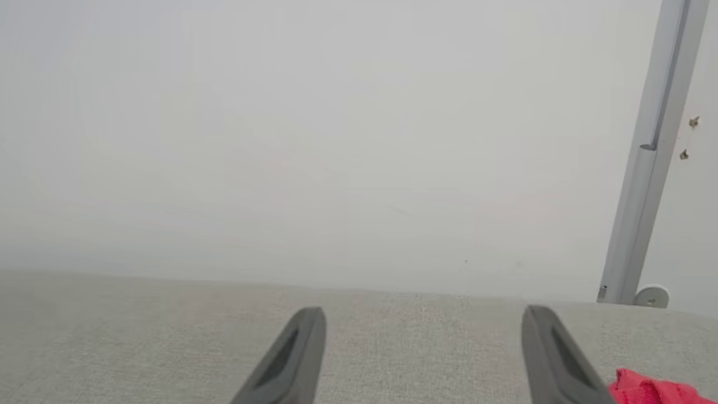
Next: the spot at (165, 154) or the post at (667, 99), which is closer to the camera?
post at (667, 99)
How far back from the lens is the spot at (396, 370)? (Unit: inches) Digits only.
13.2
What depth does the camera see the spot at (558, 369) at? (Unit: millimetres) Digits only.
82
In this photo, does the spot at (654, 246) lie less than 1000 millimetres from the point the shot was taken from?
yep
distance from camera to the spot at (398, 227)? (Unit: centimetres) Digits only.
60.2
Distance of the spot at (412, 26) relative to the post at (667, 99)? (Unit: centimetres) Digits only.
29.4
